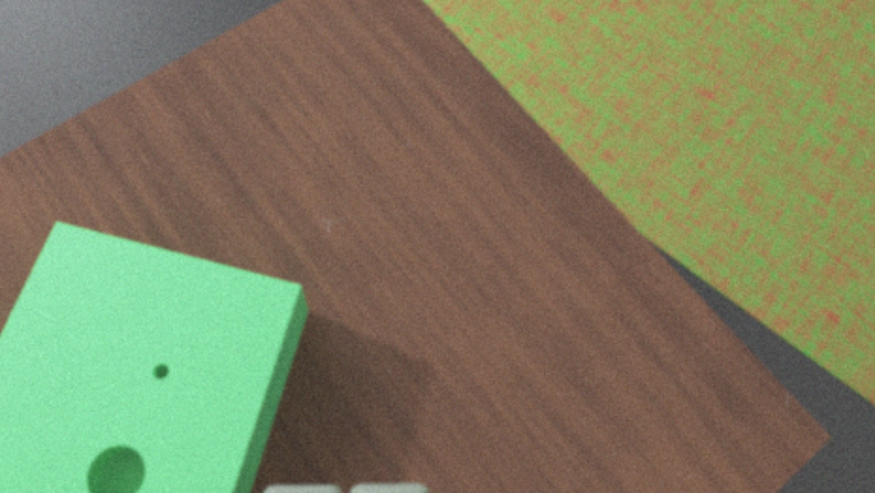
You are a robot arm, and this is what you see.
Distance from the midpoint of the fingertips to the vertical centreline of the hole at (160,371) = 10 cm
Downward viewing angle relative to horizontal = 69 degrees
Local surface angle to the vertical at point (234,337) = 90 degrees
